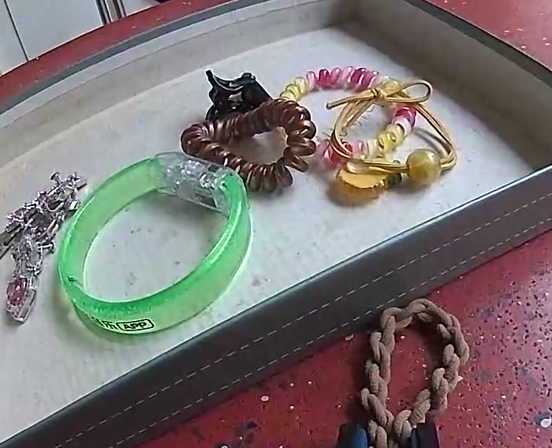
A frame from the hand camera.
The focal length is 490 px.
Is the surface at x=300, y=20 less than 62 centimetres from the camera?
yes
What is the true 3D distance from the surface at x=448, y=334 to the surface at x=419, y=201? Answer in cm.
approx 5.7 centimetres
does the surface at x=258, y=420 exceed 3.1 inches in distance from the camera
yes
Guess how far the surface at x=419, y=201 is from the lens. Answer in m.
Somewhere near 0.174 metres.
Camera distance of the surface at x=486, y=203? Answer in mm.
That's 128 millimetres.
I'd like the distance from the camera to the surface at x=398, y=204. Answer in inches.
Estimated at 6.9 inches.
